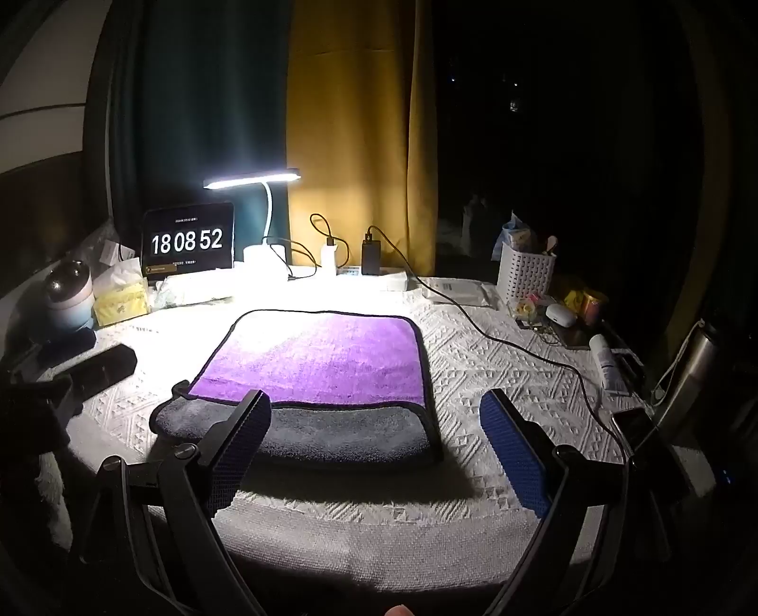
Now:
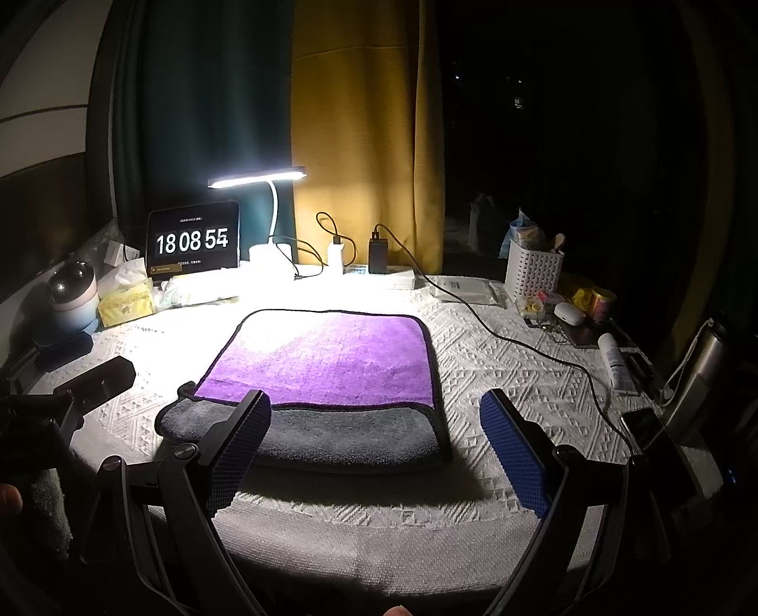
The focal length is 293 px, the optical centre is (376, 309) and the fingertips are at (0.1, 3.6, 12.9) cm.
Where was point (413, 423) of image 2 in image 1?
[404, 422]
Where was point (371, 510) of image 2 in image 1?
[362, 507]
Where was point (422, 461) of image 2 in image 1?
[413, 459]
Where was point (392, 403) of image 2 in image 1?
[383, 402]
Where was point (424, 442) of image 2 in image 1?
[415, 441]
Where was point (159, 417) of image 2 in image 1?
[153, 415]
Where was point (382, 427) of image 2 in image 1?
[373, 425]
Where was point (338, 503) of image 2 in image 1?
[330, 500]
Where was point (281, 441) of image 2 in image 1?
[273, 439]
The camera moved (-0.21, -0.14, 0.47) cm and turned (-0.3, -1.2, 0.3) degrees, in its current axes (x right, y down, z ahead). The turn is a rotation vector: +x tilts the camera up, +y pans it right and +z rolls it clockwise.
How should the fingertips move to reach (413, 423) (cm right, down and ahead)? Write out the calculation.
Match in image 1: (404, 422)
Lens distortion: small
With the camera's turn undone = (404, 422) rotated by (0.3, 1.2, -0.3) degrees = (411, 420)
Disparity in y = 420 - 423 = -3 px, too small to triangulate
Estimated depth ≈ 27.5 cm
Right of the camera ≈ 3.7 cm
Down from the camera ≈ 11.4 cm
From the fingertips = (right, down, depth) - fingertips = (3.7, 11.4, 27.5) - (0.1, 3.6, 12.9) = (3.6, 7.8, 14.6) cm
Would the fingertips close on that exact spot? no
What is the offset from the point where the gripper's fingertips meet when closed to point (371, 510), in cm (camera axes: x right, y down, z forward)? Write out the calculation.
Match in image 1: (362, 507)
Lens distortion: too large to triangulate
Estimated depth ≈ 20.3 cm
Right of the camera ≈ -0.4 cm
Down from the camera ≈ 16.8 cm
From the fingertips = (right, down, depth) - fingertips = (-0.4, 16.8, 20.3) - (0.1, 3.6, 12.9) = (-0.5, 13.2, 7.4) cm
Would the fingertips close on that exact spot? no
